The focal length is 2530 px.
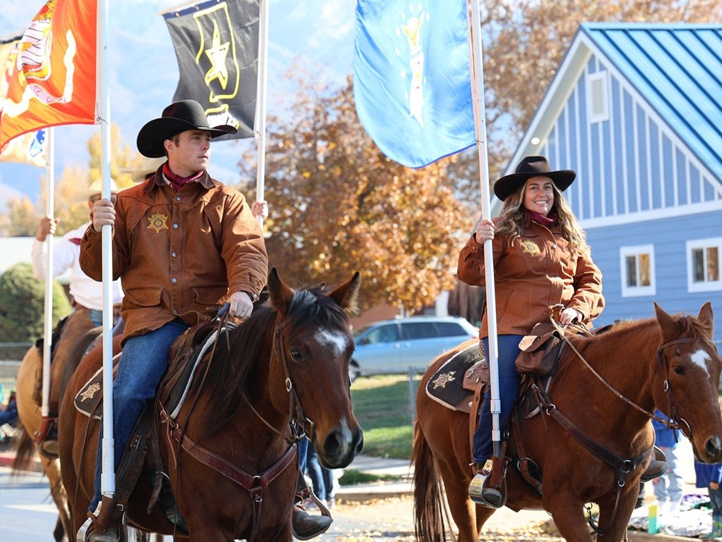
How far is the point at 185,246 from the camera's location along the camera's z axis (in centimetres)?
1415

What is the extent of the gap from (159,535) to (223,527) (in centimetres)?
750

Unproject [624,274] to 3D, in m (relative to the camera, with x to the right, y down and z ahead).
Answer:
(6.30, 0.09, 60.28)

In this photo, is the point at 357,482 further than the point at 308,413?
Yes

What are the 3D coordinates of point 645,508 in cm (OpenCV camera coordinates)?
(285, 238, 2533)

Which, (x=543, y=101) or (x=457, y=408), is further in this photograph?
(x=543, y=101)

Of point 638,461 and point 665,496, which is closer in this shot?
point 638,461

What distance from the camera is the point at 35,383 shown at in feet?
75.6

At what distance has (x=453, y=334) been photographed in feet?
230

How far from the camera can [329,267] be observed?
7295cm

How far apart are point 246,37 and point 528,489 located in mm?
7166

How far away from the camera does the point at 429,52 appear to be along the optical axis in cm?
1798

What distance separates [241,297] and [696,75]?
4762 centimetres

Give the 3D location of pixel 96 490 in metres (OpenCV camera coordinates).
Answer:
(-1.49, 1.23, 14.25)

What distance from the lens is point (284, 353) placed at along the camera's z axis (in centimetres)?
1185

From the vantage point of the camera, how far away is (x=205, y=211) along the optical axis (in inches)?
559

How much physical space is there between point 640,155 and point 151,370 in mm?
45662

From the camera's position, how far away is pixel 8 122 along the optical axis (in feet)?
58.3

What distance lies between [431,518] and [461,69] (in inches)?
125

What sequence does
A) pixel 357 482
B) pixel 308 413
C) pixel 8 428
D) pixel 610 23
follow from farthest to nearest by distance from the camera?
1. pixel 610 23
2. pixel 8 428
3. pixel 357 482
4. pixel 308 413

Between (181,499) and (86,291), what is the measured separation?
9.34 metres

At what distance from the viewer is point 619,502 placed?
1477 centimetres

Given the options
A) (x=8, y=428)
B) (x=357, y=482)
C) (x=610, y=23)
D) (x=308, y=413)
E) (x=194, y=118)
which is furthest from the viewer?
(x=610, y=23)
